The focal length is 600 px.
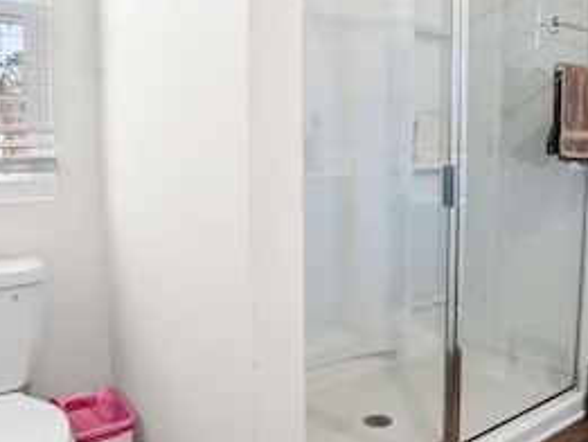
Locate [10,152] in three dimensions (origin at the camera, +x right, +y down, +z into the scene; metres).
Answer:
(-0.87, -0.22, 2.04)

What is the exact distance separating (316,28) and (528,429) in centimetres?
166

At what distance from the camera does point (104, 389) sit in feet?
7.35

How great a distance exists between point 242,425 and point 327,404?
0.85 m

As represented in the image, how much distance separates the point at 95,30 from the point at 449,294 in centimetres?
150

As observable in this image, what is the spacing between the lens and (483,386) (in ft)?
7.59

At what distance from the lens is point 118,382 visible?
224 cm

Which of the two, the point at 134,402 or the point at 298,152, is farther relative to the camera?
the point at 134,402

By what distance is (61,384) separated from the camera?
7.19 feet

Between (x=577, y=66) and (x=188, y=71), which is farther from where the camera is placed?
(x=577, y=66)

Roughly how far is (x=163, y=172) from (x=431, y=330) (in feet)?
3.70

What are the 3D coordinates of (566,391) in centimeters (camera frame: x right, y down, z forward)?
(118, 73, 245)

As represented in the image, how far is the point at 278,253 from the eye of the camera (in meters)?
1.35

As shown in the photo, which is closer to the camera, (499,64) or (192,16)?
(192,16)

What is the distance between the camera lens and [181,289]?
5.51 feet

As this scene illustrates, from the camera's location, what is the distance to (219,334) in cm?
150

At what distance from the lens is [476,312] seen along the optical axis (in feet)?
7.45

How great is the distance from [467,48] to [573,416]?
5.15 ft

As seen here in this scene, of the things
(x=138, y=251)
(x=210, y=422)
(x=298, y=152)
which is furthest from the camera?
(x=138, y=251)

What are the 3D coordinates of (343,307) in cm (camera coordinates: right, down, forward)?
(21, 33, 227)

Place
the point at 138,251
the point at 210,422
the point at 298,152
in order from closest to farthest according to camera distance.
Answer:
1. the point at 298,152
2. the point at 210,422
3. the point at 138,251

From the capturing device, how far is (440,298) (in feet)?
7.00

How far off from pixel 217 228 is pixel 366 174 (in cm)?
82
